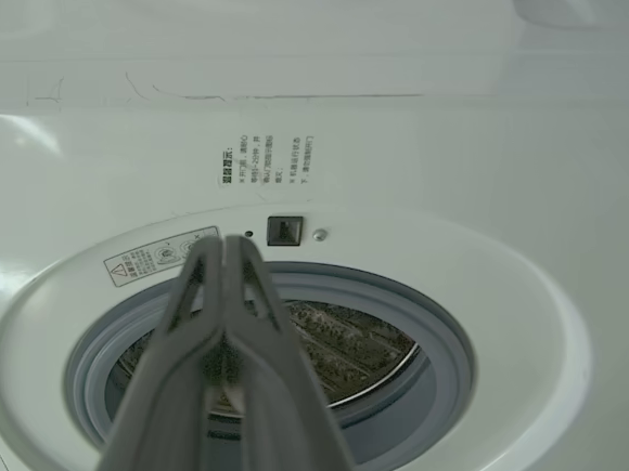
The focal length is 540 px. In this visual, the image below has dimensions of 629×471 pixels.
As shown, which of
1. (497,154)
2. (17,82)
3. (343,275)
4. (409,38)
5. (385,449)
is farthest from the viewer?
(385,449)

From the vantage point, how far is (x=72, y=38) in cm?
31.0

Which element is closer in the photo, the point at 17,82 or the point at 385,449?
the point at 17,82

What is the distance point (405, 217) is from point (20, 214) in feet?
0.733

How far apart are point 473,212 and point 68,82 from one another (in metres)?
0.237

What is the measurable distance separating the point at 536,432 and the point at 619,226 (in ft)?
0.845

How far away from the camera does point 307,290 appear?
0.380m

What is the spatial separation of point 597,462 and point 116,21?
582mm

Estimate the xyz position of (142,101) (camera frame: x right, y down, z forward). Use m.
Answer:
(-0.085, -0.068, 0.256)

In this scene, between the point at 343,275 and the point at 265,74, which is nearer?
the point at 265,74

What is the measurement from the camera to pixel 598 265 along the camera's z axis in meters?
0.371

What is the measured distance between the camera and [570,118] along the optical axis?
0.296m

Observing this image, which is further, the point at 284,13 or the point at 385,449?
the point at 385,449

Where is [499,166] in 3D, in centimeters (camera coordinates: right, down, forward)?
(9.8, -3.8, 30.9)

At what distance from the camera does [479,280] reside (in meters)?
0.399

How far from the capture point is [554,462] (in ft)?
1.800

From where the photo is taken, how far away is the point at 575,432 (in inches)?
20.12

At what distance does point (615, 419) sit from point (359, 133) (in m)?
0.384

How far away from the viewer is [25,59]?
28.2cm

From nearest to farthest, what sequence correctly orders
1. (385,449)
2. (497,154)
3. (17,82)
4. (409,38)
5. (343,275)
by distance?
(17,82)
(497,154)
(409,38)
(343,275)
(385,449)

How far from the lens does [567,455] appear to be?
21.33 inches

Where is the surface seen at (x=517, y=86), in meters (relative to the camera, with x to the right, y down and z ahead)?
(0.102, -0.077, 0.293)

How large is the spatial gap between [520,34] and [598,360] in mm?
249
